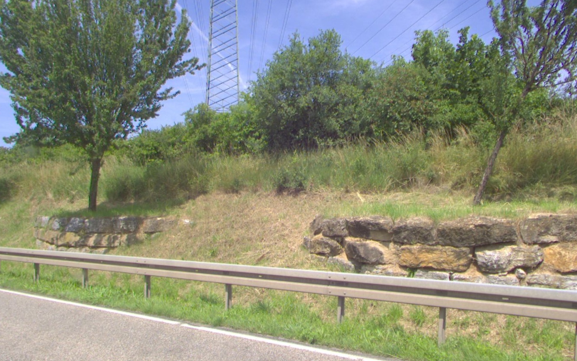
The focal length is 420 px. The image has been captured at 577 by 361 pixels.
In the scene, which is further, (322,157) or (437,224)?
(322,157)

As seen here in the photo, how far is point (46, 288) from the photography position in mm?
8523

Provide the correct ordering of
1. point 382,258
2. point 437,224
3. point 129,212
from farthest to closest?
point 129,212
point 382,258
point 437,224

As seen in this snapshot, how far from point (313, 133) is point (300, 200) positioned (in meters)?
2.93

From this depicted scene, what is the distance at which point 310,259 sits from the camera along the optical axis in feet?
28.7

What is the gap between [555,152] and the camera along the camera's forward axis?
9.04 m

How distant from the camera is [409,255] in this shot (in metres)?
7.11

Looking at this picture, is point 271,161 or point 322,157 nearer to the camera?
point 322,157

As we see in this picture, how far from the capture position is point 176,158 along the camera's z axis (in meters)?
17.8

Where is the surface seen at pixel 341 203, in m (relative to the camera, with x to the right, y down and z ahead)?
(1.33, 0.56, 10.56)

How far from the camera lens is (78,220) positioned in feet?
42.4

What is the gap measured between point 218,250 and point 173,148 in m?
8.61

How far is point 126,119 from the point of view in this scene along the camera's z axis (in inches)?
499

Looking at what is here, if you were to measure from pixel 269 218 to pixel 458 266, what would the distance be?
5.43m

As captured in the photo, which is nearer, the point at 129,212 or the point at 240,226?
the point at 240,226

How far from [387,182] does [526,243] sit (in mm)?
4302

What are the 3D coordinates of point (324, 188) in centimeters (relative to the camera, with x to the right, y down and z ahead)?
(98, 21, 1149)

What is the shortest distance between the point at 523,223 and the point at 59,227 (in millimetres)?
12753

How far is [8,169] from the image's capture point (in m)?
22.8

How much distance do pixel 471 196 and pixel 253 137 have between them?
31.6 feet

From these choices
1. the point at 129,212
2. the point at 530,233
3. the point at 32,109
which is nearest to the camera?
the point at 530,233

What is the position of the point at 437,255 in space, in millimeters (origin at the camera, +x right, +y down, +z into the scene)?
(2430, 1179, 6796)

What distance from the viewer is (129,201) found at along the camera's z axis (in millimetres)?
15775
